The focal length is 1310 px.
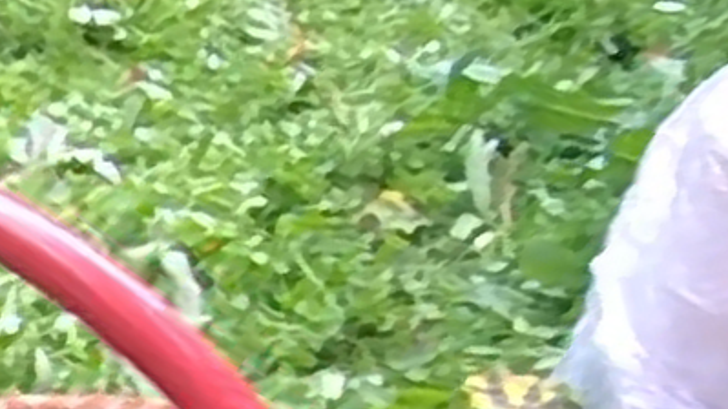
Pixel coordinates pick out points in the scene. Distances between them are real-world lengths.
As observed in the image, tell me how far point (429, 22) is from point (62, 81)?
565 mm

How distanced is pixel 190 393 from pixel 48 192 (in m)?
0.986

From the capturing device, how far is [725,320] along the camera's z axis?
616 mm

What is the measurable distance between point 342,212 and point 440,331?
0.601 ft

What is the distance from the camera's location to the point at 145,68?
1.645 metres

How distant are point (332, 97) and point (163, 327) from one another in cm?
109.7

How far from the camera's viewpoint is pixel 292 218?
1.169 meters

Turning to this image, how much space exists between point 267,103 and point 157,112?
130 millimetres

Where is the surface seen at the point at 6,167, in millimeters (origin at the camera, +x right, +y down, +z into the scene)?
(-380, -40, 1361)

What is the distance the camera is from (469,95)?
1.430 m

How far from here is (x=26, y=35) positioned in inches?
65.48

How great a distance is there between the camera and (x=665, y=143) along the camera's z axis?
69.9 cm

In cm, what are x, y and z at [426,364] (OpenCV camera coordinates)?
(4.6, 12.1, 100.7)

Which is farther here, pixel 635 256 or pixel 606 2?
pixel 606 2

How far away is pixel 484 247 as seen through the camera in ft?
4.019

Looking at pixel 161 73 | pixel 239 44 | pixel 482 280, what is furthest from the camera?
pixel 239 44

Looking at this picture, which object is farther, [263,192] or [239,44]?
[239,44]

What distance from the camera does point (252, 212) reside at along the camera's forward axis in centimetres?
118.9

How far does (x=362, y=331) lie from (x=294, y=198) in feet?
0.646

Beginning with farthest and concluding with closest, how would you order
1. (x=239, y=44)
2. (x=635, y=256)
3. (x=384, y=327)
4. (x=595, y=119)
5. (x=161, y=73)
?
(x=239, y=44)
(x=161, y=73)
(x=595, y=119)
(x=384, y=327)
(x=635, y=256)

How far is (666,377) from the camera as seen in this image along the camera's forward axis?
65.4cm

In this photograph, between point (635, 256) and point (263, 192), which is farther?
point (263, 192)

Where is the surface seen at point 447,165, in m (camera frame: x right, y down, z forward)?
(0.081, -0.038, 1.288)
